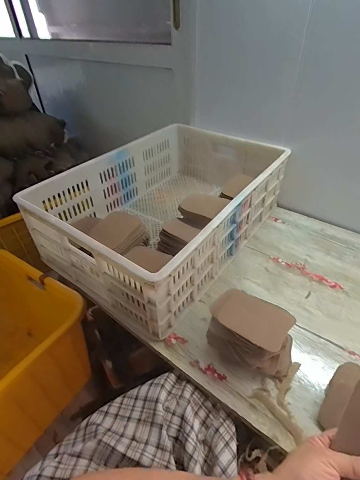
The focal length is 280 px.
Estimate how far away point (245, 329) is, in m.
0.448
